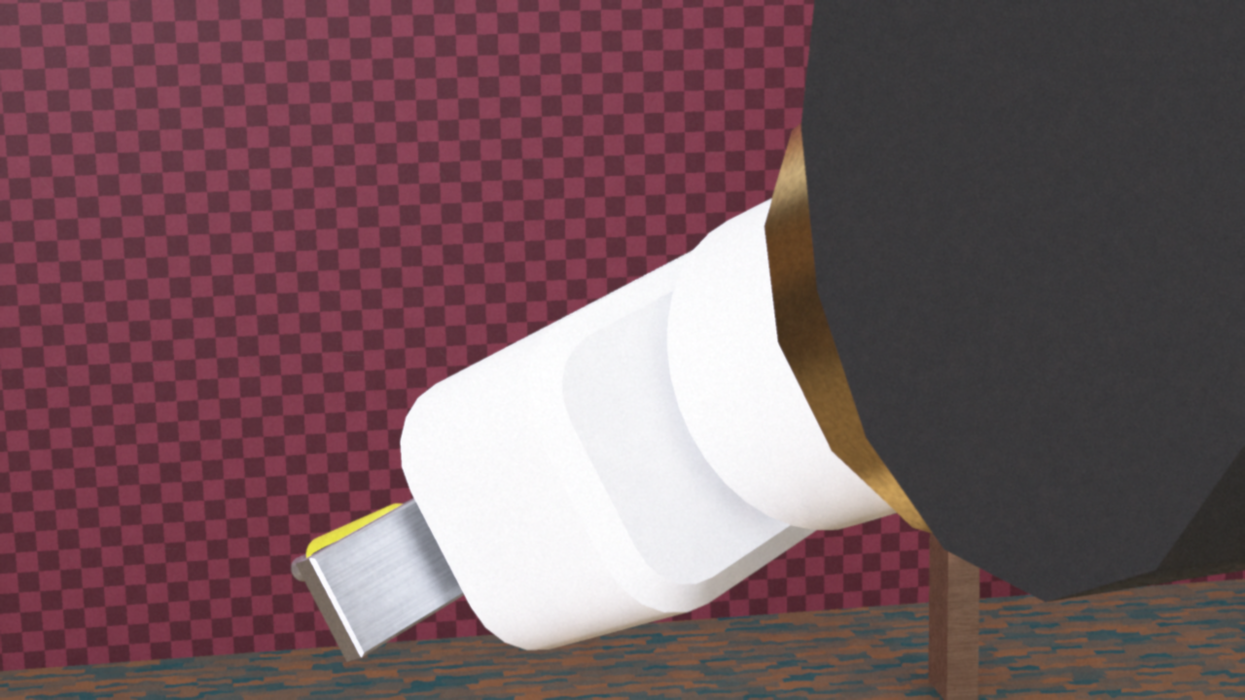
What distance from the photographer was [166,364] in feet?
12.249

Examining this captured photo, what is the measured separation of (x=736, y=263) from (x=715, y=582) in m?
0.048

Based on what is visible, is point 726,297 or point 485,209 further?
point 485,209

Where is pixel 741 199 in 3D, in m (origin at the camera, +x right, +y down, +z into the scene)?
(0.218, -0.274, 3.853)

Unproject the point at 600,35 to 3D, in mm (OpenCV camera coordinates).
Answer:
(-39, -560, 3753)

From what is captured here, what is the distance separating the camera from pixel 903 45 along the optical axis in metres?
0.244

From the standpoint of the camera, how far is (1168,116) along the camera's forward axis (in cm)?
19.9

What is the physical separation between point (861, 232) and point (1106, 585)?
0.059 m

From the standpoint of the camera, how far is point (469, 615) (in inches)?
154.19

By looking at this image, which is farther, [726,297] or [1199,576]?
[726,297]

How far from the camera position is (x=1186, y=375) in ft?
0.658

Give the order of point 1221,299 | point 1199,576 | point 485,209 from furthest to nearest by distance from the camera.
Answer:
point 485,209
point 1199,576
point 1221,299

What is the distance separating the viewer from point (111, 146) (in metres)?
3.646

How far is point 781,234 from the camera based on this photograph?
280 millimetres

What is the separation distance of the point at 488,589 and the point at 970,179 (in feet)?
0.428

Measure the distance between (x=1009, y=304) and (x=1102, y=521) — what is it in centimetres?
2.7

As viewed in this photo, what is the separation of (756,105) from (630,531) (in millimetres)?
3555

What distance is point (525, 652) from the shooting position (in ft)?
12.562

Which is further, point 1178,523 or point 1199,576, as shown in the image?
point 1199,576

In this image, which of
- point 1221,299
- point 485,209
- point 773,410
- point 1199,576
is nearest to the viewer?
point 1221,299

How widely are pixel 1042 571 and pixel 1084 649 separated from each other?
12.072 ft

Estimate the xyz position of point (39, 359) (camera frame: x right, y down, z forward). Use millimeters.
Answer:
(-1021, 16, 3695)

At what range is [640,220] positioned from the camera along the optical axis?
12.561 feet
